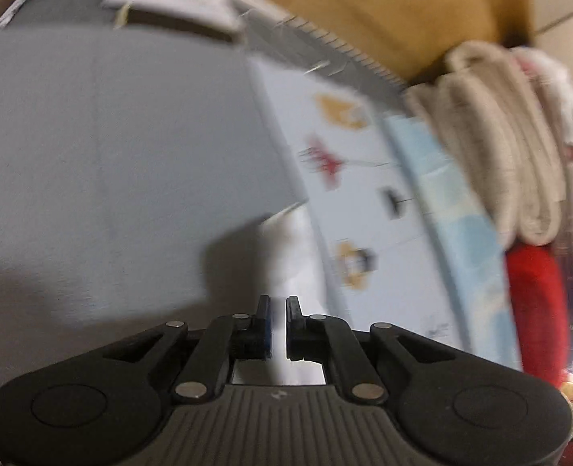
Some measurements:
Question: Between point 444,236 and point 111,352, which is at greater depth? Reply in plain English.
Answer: Of point 444,236 and point 111,352, the more distant from the viewpoint is point 444,236.

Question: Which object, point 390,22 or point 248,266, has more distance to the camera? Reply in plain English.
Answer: As for point 390,22 and point 248,266, the farther away is point 390,22.

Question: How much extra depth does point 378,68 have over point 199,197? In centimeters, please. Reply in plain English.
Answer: From the viewpoint, point 378,68 is farther than point 199,197 by approximately 49.2 cm.

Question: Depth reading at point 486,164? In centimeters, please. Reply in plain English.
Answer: The distance between the camera and point 486,164 comes out to 65.3 cm.

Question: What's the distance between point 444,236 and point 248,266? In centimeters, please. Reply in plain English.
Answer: The distance from point 444,236 to point 248,266 is 50.0 cm.

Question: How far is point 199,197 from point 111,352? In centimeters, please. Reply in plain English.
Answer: The vector from point 199,197 to point 111,352 has a length of 18.3 cm.

